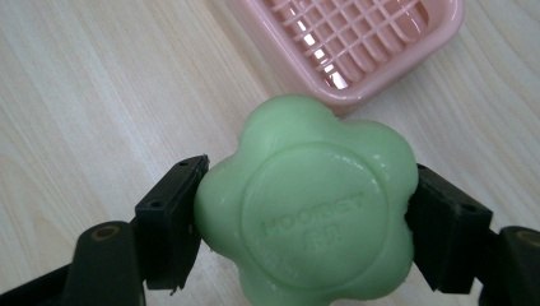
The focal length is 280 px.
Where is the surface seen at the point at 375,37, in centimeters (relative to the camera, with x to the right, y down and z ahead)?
(5.6, -6.1, 14.6)

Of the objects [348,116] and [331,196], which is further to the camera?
[348,116]

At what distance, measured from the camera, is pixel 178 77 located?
0.16 metres

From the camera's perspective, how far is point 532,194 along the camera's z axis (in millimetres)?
154

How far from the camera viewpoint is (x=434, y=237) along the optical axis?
71mm

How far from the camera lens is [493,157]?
6.13 inches

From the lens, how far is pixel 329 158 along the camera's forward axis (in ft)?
0.22

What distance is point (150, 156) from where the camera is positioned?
16.0 centimetres

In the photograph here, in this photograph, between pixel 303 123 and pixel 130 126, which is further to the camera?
pixel 130 126

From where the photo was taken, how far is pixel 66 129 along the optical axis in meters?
0.16

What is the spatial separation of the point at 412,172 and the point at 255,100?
104mm

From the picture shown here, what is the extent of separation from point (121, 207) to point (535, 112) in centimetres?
24.2

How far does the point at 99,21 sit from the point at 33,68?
0.158ft

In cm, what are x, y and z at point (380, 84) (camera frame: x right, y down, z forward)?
(5.1, -3.1, 12.7)

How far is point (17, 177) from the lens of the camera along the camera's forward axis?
16.0cm

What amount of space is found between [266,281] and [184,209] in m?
0.03

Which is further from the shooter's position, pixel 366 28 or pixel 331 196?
pixel 366 28

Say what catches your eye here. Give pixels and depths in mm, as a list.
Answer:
- dish [357,43]: 146 mm
